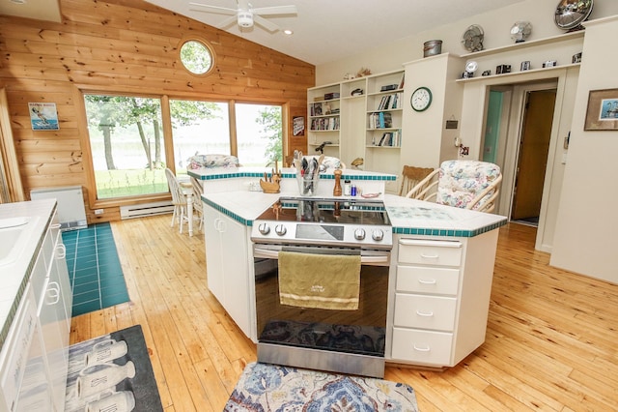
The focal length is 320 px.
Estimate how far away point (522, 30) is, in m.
3.646
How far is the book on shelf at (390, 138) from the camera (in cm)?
521.1
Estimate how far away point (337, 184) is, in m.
2.338
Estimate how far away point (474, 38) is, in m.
4.059
